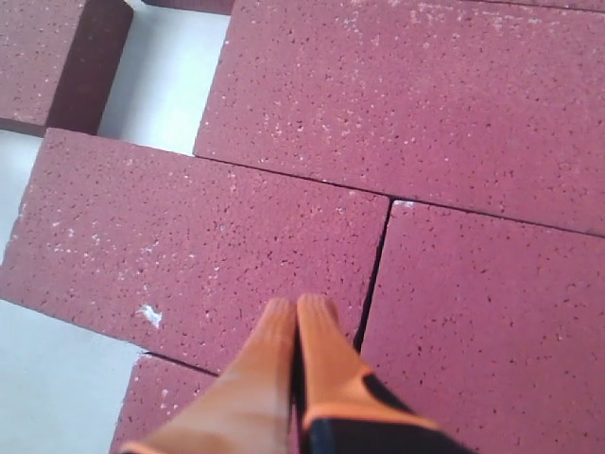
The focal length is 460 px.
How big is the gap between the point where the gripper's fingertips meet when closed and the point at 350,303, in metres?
0.137

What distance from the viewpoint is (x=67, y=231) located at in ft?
1.009

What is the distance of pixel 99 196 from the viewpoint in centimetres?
30.7

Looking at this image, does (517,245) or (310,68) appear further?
(310,68)

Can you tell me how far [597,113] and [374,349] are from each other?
167mm

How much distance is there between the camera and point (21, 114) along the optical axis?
0.334 meters

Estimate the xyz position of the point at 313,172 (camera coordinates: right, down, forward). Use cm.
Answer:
(0.7, -2.0, 27.3)

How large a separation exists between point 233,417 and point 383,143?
0.217 metres

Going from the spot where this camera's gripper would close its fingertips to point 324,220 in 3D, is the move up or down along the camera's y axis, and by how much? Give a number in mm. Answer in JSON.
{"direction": "up", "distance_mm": 24}

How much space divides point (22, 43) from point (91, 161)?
0.384 feet

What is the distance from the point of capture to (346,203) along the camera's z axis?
0.264 m

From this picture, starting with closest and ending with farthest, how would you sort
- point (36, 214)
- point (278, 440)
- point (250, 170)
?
1. point (278, 440)
2. point (250, 170)
3. point (36, 214)

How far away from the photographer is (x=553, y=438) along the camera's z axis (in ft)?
0.716

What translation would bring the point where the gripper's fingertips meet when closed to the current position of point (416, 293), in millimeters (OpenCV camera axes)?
(61, 14, 125)

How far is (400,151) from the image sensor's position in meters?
0.262

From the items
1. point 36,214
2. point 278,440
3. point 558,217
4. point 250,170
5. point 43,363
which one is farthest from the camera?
point 43,363

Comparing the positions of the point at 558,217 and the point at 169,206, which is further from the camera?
the point at 169,206

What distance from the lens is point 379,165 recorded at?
10.37 inches

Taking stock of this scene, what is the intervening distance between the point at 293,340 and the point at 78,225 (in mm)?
257

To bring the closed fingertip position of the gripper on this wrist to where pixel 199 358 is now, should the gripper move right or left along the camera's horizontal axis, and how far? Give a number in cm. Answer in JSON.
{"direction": "left", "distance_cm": 5.8}

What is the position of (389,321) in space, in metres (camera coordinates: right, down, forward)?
(0.047, 0.060, 0.246)

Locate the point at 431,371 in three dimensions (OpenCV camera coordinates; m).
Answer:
(0.066, 0.083, 0.237)

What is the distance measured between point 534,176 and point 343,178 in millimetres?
99

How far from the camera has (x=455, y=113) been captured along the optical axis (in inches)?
10.17

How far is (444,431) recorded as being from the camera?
230mm

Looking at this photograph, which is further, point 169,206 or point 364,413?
point 169,206

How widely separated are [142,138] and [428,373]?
25.5 cm
